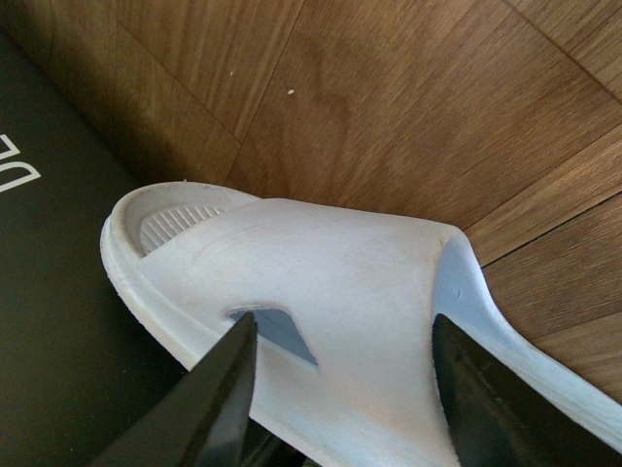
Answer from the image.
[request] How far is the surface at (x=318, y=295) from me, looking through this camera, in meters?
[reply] The camera is 0.106 m from the surface at (x=318, y=295).
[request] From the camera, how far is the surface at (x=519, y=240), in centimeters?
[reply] Somewhere near 13.9 cm.
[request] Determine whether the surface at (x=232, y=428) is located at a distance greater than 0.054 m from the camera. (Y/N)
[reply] Y
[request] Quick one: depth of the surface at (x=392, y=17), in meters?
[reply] Somewhere near 0.128 m.
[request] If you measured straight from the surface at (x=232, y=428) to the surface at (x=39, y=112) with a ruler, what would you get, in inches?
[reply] About 7.6 in apart.
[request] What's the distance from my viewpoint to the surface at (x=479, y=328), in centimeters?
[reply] About 15.9 cm from the camera.
